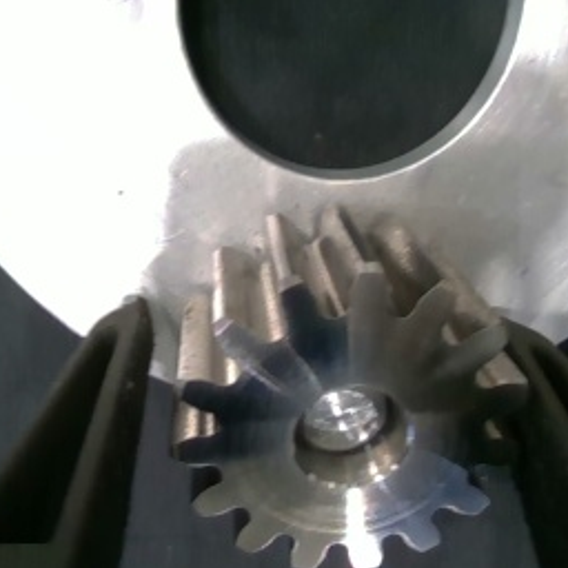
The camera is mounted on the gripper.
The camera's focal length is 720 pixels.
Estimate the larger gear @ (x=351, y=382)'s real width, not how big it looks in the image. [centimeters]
4.9 centimeters

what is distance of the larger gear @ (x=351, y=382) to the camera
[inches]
4.0 inches

